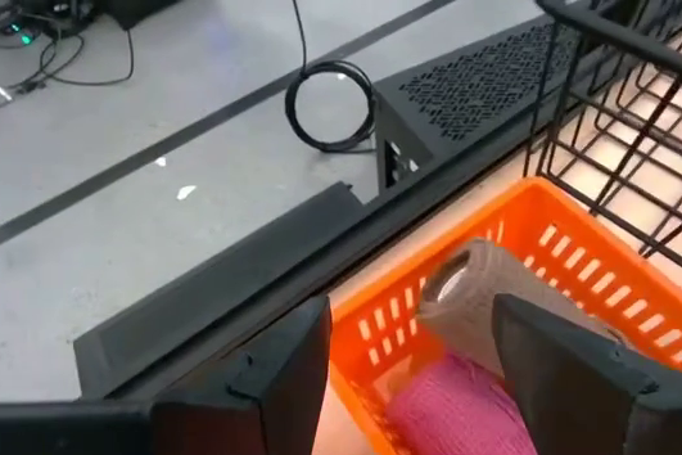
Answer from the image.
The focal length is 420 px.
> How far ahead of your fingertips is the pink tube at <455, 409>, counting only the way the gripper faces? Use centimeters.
1.1 centimeters
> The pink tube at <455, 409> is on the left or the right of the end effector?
right
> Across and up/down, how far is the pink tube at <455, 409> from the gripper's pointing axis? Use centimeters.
right 1.6 centimeters; down 4.4 centimeters
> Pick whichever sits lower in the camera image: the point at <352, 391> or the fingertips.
the point at <352, 391>
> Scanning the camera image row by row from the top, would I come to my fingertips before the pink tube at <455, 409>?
yes
